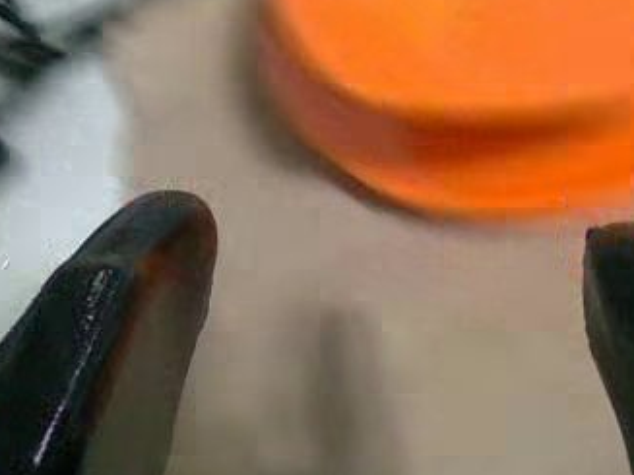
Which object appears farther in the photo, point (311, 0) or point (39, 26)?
point (39, 26)

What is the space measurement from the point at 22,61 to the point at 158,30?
84mm

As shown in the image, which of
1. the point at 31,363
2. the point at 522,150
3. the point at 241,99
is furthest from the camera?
the point at 241,99

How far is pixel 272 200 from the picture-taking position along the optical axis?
0.863 ft

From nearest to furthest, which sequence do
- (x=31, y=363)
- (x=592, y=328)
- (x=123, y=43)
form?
(x=31, y=363)
(x=592, y=328)
(x=123, y=43)

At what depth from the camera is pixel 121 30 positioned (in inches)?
14.57

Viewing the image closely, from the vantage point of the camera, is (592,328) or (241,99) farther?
(241,99)

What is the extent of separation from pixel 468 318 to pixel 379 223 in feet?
0.146

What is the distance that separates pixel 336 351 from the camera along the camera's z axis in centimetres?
21.9

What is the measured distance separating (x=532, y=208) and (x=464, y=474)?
0.249ft

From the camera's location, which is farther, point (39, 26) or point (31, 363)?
point (39, 26)

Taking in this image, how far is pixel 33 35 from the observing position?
0.398 meters

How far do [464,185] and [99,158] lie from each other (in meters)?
0.170

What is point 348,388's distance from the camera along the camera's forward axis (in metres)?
0.211

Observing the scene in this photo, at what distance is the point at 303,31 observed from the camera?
22.5 cm

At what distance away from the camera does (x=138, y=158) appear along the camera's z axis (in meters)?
0.311

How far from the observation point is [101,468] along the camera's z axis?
6.6cm

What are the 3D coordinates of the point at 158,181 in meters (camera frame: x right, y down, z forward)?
(-0.059, -0.021, 0.296)

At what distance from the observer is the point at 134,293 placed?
73 mm

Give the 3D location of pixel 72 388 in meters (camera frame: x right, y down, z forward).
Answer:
(-0.019, 0.012, 0.064)

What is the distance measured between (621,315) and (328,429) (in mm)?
126

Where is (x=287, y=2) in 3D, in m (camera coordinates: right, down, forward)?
(-0.009, -0.072, 0.239)

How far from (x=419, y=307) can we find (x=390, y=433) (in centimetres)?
3.7
